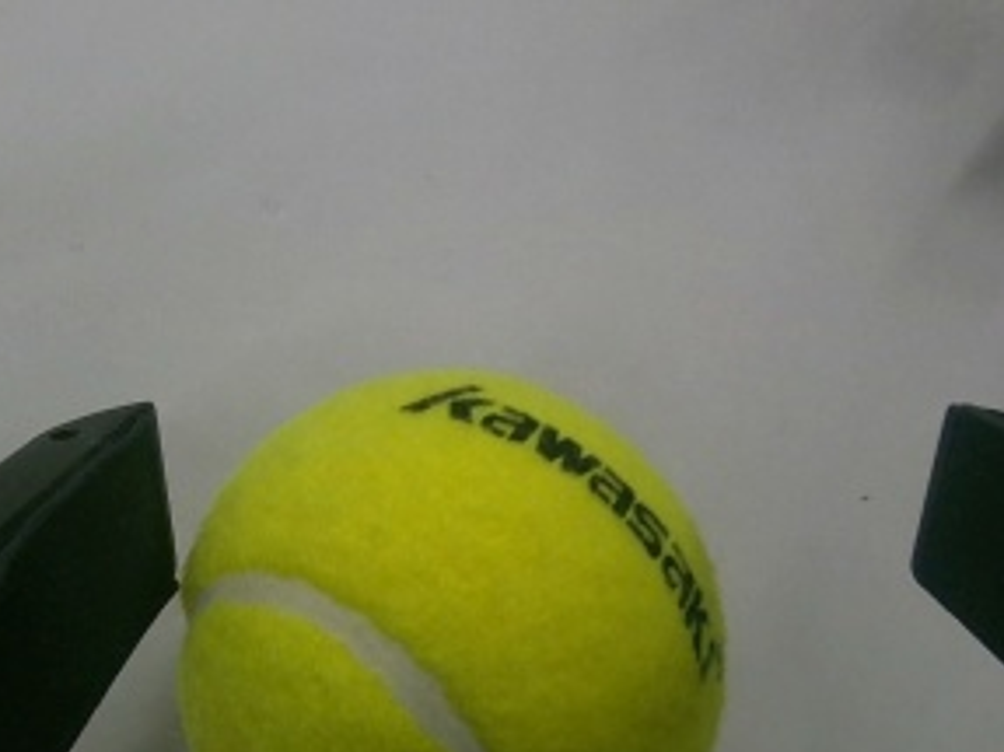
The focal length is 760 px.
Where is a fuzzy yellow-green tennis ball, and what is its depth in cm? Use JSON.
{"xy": [453, 666], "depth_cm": 6.7}
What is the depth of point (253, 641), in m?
0.072
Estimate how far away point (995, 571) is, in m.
0.083
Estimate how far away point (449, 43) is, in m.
0.187
